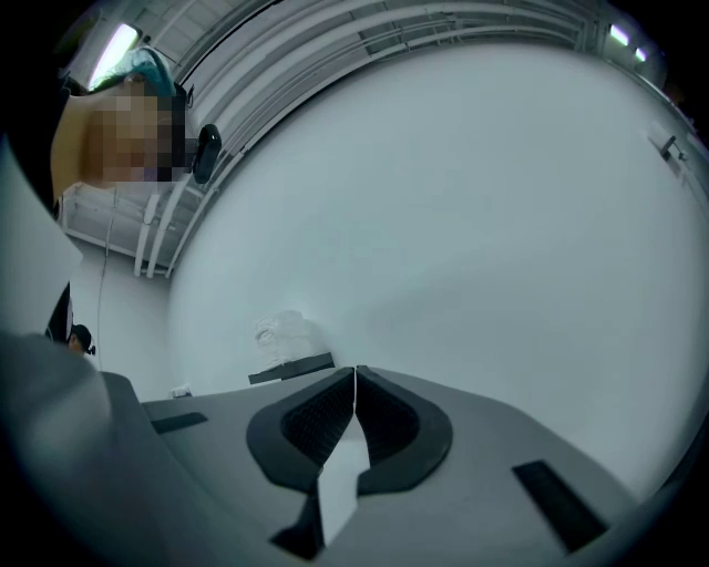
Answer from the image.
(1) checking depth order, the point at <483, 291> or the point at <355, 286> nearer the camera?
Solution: point at <483, 291>
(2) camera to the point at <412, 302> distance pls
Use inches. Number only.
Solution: 11.1
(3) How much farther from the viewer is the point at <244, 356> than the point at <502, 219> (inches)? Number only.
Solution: 8.7
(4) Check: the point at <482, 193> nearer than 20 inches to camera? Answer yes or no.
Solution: Yes.
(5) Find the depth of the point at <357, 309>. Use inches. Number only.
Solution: 12.7
